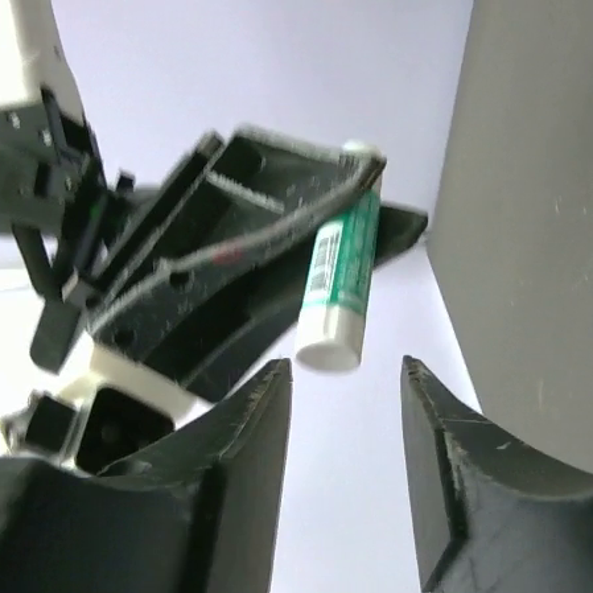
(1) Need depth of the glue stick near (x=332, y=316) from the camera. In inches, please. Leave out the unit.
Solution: 5.5
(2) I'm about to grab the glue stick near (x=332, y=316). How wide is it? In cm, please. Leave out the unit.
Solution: 1.8
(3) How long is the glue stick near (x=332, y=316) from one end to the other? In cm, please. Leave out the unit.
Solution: 5.0
